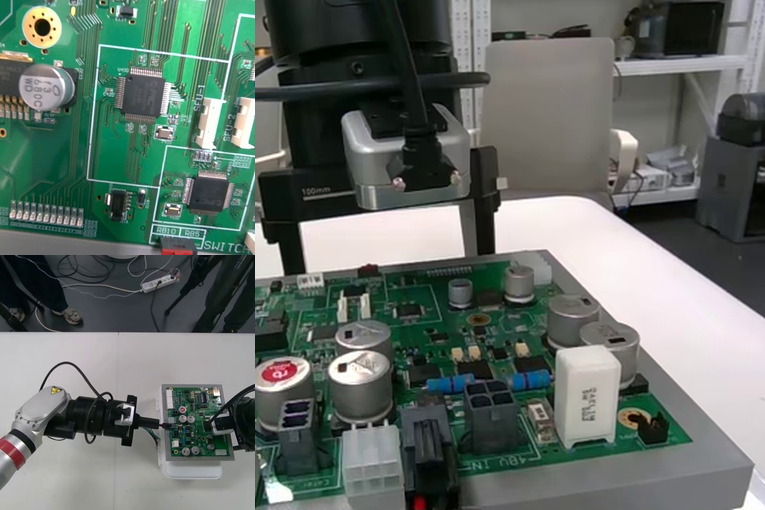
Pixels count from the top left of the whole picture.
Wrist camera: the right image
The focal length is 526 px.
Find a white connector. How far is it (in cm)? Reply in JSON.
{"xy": [371, 469], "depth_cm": 12.5}
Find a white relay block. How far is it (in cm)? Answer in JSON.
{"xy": [583, 390], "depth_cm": 13.2}
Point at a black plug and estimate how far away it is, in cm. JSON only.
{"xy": [427, 446], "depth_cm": 12.4}
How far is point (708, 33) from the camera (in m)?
2.470
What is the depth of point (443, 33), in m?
0.238
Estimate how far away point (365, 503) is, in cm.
12.5
